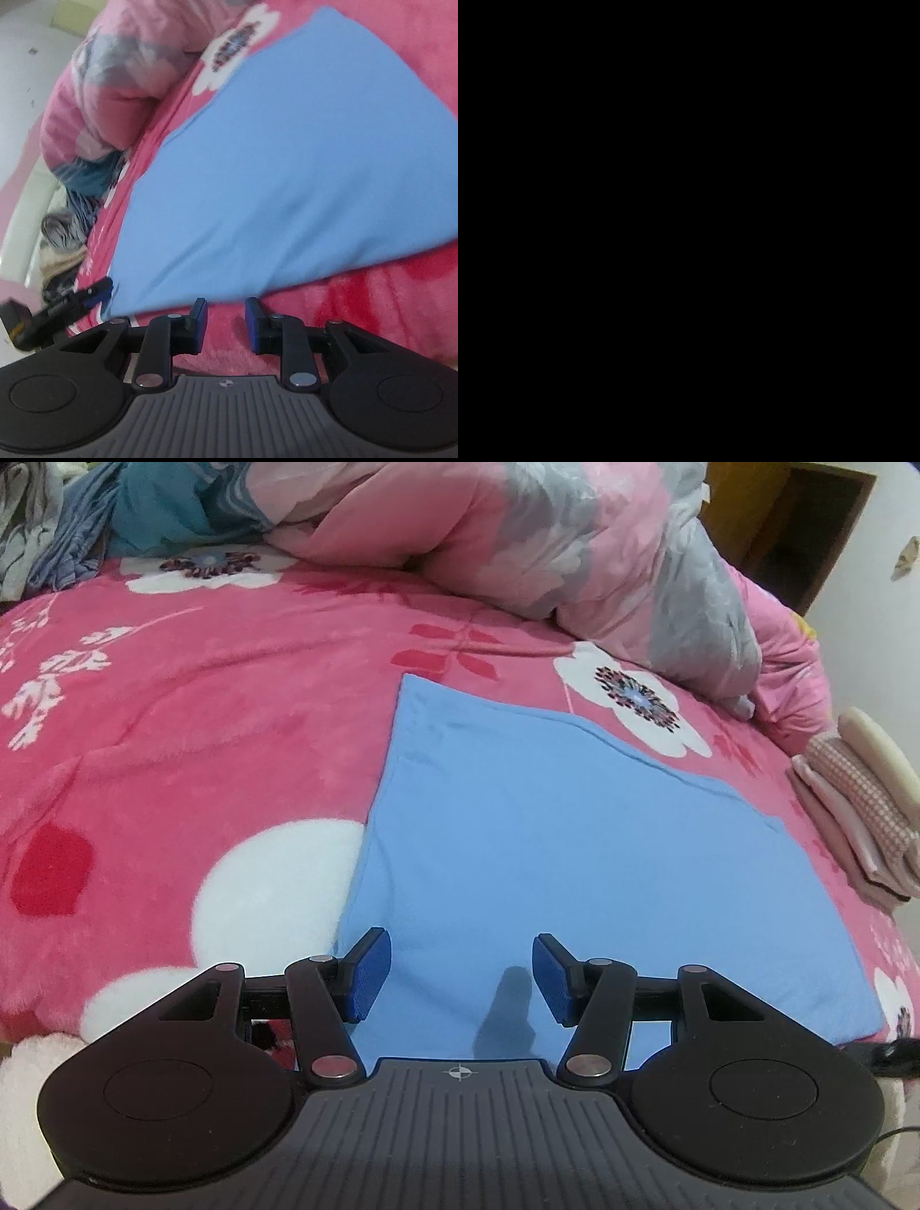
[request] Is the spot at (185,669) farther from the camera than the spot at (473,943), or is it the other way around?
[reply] spot at (185,669)
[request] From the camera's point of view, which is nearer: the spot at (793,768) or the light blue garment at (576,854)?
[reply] light blue garment at (576,854)
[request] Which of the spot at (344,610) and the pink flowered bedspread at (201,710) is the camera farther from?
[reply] spot at (344,610)
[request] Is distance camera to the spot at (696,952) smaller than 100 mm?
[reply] No
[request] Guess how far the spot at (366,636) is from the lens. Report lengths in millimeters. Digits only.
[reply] 349
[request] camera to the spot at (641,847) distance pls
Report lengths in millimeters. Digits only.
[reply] 271
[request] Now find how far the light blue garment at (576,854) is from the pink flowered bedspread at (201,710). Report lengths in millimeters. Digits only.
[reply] 231
